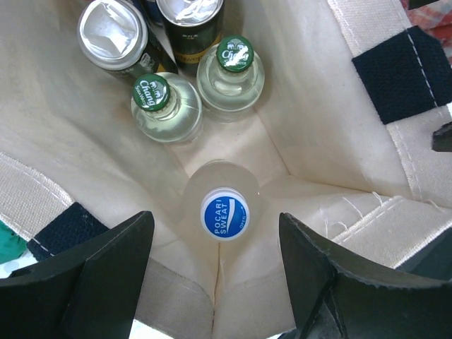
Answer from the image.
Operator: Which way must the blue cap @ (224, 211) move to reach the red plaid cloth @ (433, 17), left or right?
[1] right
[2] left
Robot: 1
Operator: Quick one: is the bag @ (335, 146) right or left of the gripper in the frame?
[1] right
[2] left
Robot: 1
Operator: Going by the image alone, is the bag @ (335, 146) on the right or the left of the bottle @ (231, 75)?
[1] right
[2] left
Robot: 1
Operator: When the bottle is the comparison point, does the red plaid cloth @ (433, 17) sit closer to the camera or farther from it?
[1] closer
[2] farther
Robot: 2
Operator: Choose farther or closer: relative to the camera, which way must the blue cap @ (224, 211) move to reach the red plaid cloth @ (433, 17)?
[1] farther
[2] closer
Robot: 1
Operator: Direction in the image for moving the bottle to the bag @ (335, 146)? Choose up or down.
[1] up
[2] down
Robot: 2
